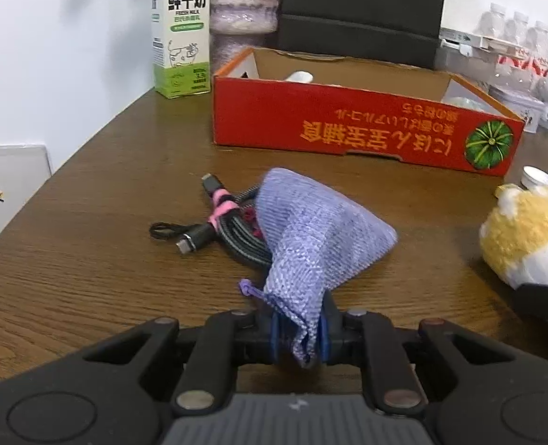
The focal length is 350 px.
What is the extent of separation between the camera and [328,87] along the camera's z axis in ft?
0.980

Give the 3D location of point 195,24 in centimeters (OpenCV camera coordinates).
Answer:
(-11.7, -28.2, 44.3)

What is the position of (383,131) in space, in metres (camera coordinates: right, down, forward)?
(0.105, -0.088, 0.319)

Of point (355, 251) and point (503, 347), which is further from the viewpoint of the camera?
point (355, 251)

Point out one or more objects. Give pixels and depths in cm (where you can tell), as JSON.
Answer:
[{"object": "plush", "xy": [534, 236], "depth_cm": 16.5}, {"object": "milk carton", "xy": [181, 23], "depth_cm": 43.0}, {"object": "purple cloth pouch", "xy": [316, 233], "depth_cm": 14.2}, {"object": "coiled cable", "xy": [226, 222]}, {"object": "open red cardboard box", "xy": [363, 122], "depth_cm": 31.6}]

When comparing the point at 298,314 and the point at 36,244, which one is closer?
the point at 298,314

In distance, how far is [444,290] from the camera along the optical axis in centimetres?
19.5

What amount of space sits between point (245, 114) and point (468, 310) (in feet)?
0.831

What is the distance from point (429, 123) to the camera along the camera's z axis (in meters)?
0.309

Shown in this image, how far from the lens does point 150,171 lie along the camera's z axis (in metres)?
0.301

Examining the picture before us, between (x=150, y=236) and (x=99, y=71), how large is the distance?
1.897 ft

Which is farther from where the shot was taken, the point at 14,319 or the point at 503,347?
the point at 14,319

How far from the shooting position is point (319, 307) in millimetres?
121

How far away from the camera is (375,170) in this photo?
0.320 meters

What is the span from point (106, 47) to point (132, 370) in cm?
71.7

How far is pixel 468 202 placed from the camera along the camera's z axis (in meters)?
0.283

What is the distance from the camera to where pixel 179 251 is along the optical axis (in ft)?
0.711

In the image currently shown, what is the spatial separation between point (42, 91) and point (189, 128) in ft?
1.745
